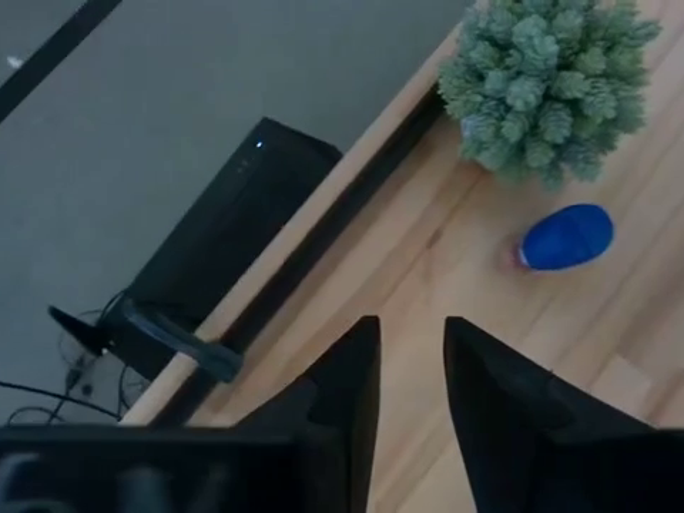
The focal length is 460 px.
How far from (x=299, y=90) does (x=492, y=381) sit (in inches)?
52.77

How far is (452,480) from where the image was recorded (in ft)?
1.223

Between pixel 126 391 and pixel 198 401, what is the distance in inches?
37.77

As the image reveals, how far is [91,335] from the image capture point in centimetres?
72.4

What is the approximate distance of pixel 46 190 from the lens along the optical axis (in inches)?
51.07

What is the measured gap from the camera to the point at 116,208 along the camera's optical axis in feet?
4.202

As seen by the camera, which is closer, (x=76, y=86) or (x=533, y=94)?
(x=533, y=94)

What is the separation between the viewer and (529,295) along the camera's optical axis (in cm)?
39.2

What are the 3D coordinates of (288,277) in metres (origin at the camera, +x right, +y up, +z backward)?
(-0.043, -0.017, -0.386)

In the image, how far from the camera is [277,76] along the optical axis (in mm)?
1324

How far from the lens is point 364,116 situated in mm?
1295

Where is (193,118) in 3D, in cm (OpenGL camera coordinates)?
(-40.8, 38.0, -131.2)

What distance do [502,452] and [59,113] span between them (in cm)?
154.9

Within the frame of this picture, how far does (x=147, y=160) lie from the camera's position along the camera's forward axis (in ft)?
4.259

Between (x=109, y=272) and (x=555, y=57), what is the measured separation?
48.82 inches

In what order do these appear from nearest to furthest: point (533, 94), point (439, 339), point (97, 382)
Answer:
point (533, 94), point (439, 339), point (97, 382)

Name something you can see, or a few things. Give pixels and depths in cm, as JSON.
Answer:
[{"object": "blue-capped medicine bottle", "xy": [567, 238], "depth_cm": 30.7}, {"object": "green spiky plant ball", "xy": [545, 71], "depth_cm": 28.3}]

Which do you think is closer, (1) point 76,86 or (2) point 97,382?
(2) point 97,382
